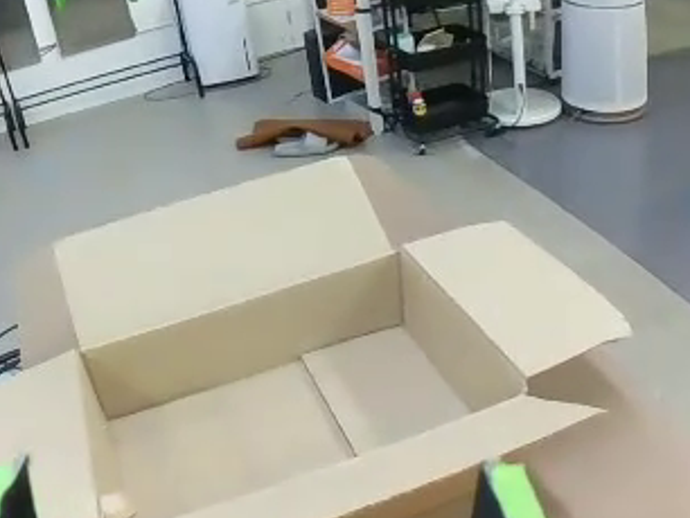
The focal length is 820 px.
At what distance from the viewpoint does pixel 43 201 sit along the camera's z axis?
3.363 meters

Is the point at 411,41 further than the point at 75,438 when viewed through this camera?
Yes

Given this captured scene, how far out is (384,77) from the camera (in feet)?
11.322

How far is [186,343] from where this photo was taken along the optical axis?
801 mm

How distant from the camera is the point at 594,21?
3.241 meters

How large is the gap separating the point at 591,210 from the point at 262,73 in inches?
89.89

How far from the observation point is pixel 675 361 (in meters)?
2.082

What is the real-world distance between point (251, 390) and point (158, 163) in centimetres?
288.1

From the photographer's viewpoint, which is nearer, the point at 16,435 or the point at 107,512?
the point at 107,512

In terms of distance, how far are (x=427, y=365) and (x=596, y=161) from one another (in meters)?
2.527

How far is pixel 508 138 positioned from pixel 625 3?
0.783m

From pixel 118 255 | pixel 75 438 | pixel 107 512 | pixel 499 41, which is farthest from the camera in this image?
pixel 499 41

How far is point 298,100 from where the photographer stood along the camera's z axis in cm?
402.8

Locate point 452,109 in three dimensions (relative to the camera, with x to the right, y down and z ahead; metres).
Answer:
(0.466, -0.633, 3.385)

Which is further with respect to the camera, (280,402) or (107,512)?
(280,402)

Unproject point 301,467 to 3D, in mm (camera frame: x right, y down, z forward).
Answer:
(-38, 195, 736)

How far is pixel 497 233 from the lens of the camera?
84.8 centimetres

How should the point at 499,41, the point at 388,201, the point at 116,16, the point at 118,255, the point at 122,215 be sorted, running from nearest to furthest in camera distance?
the point at 118,255 → the point at 388,201 → the point at 122,215 → the point at 499,41 → the point at 116,16

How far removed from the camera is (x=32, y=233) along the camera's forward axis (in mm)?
3127

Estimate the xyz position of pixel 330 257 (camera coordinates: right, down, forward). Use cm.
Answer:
(-1.5, -0.1, 84.0)

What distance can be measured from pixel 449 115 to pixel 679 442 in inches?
109.93

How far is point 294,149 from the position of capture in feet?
11.559

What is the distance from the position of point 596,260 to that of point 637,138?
1.000 metres
